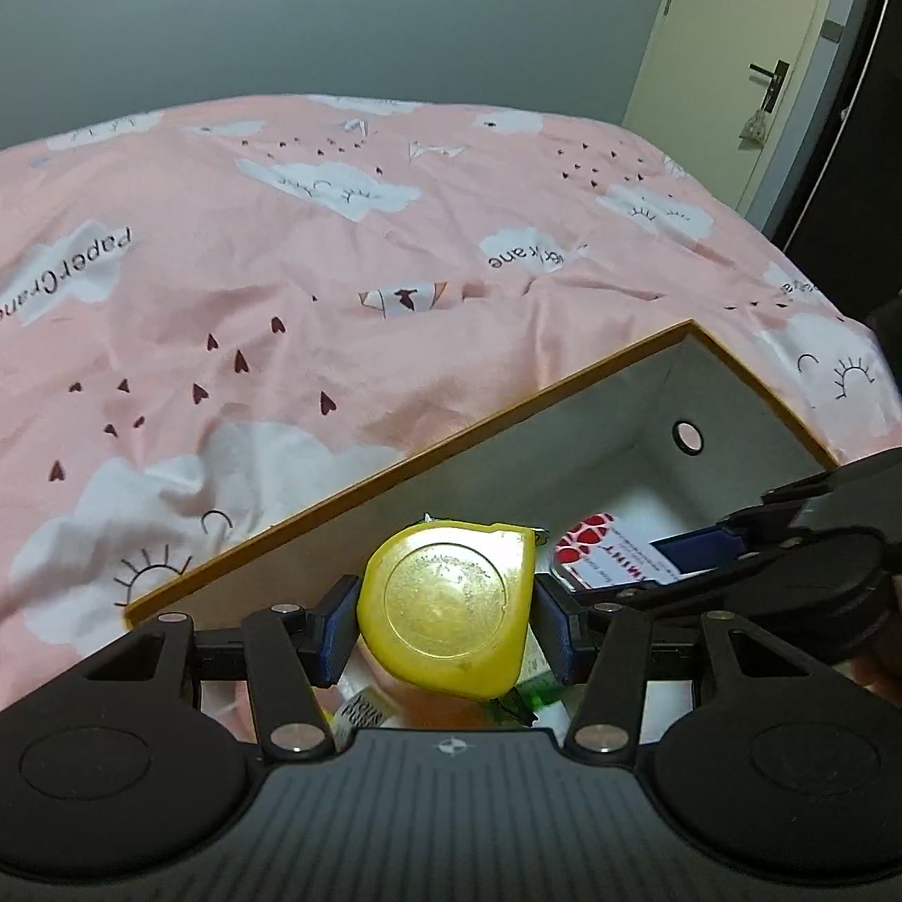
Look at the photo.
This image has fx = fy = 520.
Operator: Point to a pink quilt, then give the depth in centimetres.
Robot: (240, 277), 40 cm
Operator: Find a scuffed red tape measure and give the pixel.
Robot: I can't answer that: there isn't a scuffed red tape measure in the photo.
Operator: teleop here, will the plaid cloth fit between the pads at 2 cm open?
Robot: I can't answer that: there isn't a plaid cloth in the photo.
